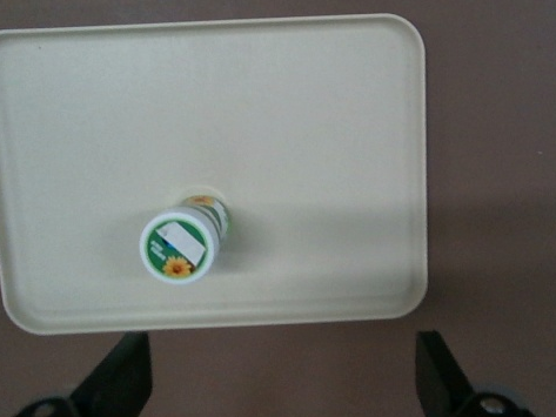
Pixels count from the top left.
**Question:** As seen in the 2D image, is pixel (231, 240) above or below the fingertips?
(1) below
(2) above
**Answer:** 2

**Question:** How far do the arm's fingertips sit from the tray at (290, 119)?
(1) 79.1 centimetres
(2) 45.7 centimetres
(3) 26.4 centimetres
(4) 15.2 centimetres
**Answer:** 3

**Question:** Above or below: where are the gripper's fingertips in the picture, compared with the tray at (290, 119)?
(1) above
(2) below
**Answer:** 2

